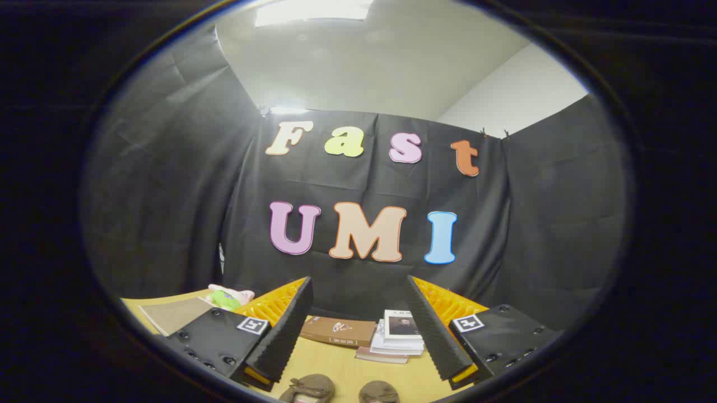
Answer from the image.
i need the depth for the spot at pixel (511, 230)
Measure in cm. Number only.
81
i need the depth for the spot at pixel (264, 190)
Measure in cm. Number only.
104
i need the depth for the spot at pixel (478, 182)
Measure in cm. Number only.
95
